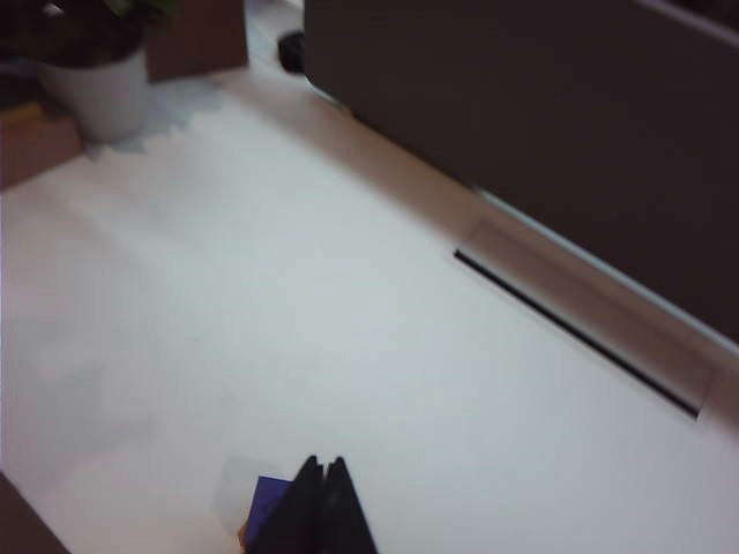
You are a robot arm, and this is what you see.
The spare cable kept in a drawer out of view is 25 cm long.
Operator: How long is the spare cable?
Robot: 25 cm
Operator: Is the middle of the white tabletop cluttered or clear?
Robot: The middle of the tabletop is clear.
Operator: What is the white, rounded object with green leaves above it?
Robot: A plant pot
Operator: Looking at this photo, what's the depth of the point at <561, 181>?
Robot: Roughly 72.2 cm
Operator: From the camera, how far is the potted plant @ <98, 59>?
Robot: Roughly 71.0 cm
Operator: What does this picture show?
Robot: A tilted view of a white tabletop with a dark panel along one side, a plant in a white pot in a far corner, and dark gripper tips near a small blue object.
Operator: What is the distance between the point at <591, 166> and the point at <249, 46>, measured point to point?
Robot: Roughly 67.6 cm
